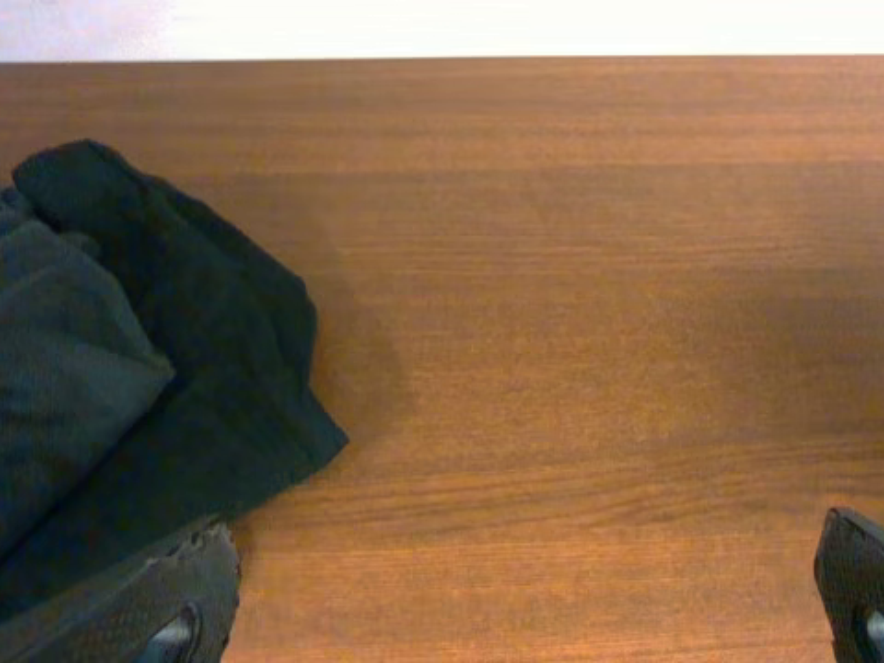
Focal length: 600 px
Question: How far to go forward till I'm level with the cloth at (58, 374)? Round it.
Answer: 14 centimetres.

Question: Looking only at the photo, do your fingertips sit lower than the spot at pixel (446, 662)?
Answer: No.

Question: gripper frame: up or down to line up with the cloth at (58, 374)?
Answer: Down.

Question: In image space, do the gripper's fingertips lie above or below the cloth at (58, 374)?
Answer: Below.

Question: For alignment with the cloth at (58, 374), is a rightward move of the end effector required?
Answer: No.

